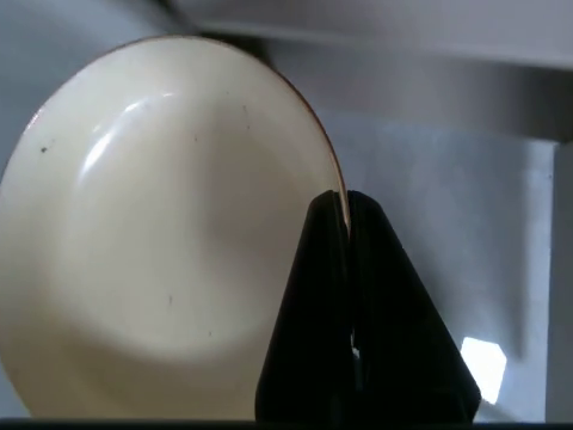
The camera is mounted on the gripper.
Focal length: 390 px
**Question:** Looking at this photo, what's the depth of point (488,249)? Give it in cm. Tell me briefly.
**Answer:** Point (488,249) sits 63.2 centimetres from the camera.

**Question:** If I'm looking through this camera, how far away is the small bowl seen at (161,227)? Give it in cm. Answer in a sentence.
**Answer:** The small bowl seen at (161,227) appears at a camera distance of 17.7 centimetres.

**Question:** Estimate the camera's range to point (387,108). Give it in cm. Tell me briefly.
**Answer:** Point (387,108) lies at roughly 54.1 centimetres from the camera.

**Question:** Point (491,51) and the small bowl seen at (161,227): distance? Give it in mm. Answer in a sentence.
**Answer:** The segment joining point (491,51) and the small bowl seen at (161,227) has a length of 237 millimetres.

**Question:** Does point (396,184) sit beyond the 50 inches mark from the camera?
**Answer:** No.

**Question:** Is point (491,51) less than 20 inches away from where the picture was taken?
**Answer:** Yes.

